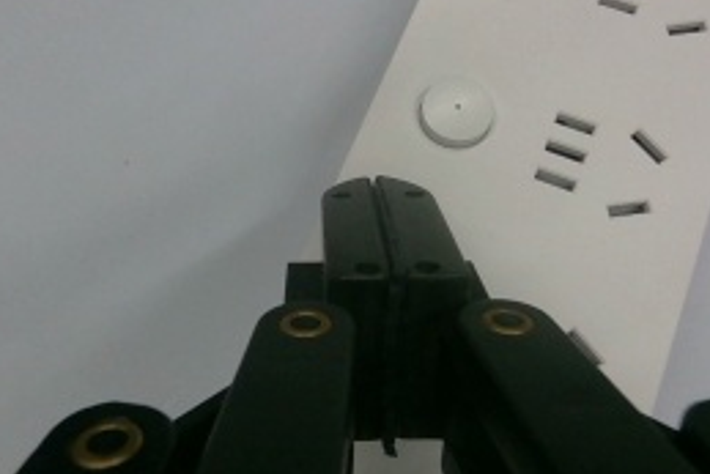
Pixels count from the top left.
breadth of the round white button located at (453, 102) ... 0.014 meters
the round white button located at (453, 102) camera depth ... 0.119 meters
the white plastic power strip located at (555, 105) depth value ... 0.119 meters
